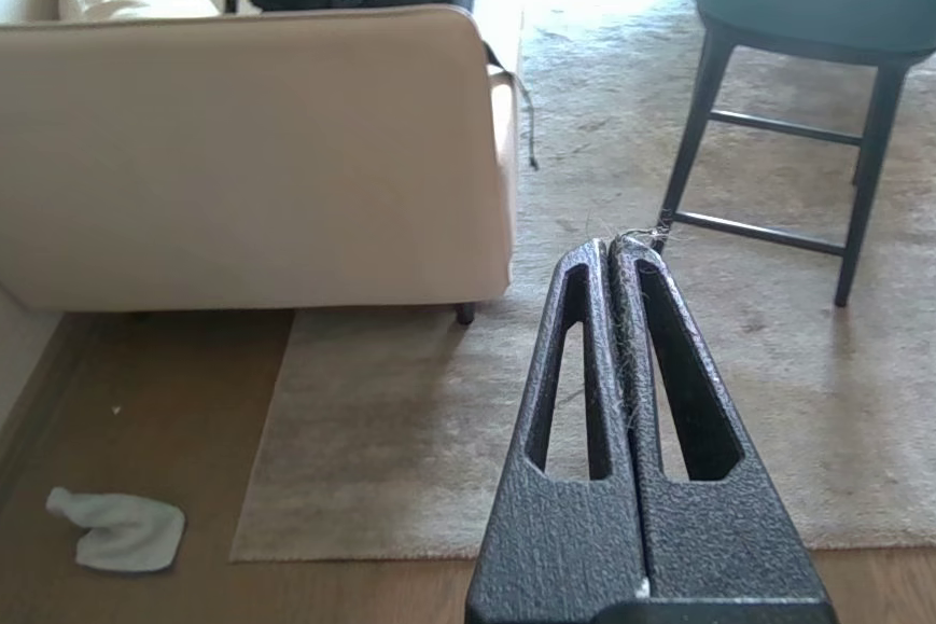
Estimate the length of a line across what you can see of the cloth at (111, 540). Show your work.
Real size ~ 12.1 cm
Endpoints: (108, 572), (117, 493)
Apparent size = sqrt((117 - 108)**2 + (572 - 493)**2) = 80 px
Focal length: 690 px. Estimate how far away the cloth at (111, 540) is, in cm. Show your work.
Depth = focal length * real size / apparent size = 690 * 12.1 / 80 = 104.4 cm
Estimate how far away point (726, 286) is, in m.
1.38
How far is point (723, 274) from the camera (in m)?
1.40
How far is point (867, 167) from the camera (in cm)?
116.3
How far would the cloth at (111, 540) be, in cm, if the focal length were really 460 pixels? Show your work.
Depth = focal length * real size / apparent size = 460 * 12.1 / 80 = 69.6 cm
